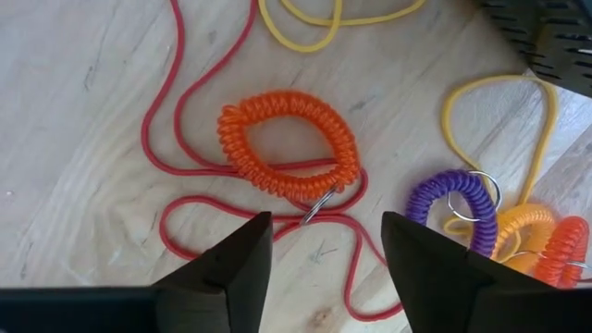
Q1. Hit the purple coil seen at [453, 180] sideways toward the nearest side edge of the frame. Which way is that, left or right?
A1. right

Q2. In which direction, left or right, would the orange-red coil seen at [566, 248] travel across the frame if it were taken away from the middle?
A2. right

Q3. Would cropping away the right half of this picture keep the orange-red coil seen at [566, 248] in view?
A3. no

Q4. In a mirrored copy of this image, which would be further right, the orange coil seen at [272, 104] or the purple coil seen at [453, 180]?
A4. the orange coil

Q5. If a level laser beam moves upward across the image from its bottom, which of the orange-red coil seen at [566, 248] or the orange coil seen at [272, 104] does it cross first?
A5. the orange-red coil

